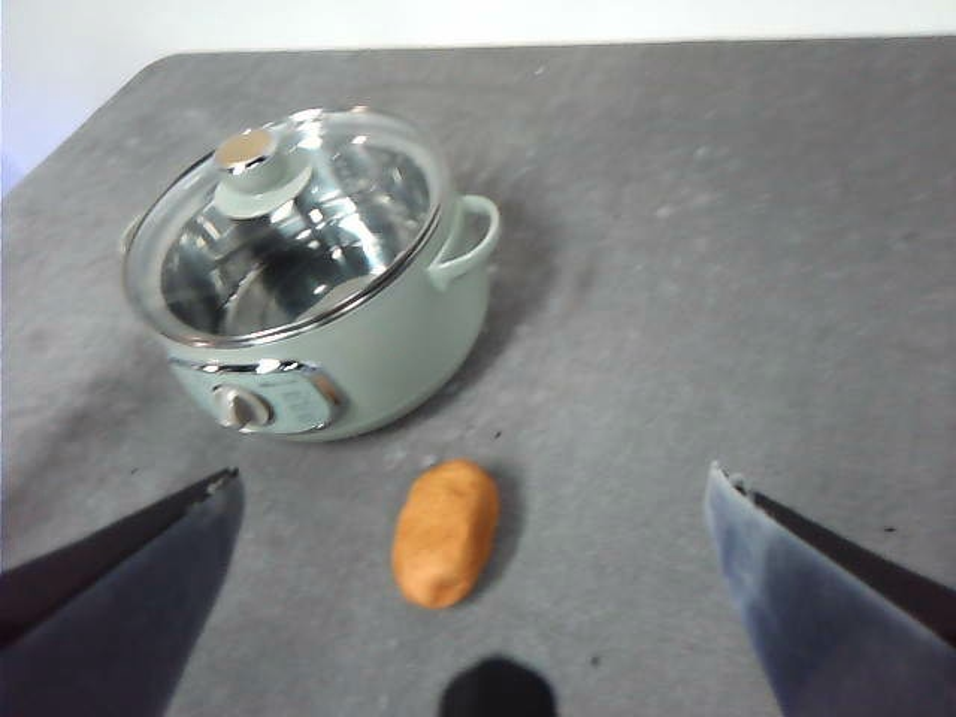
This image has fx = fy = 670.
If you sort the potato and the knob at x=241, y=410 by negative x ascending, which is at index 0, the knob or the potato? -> The potato
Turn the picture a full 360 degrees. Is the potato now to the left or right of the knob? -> Right
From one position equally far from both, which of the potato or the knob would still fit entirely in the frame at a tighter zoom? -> The knob
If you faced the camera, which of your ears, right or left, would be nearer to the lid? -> Right
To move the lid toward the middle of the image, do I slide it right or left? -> Right
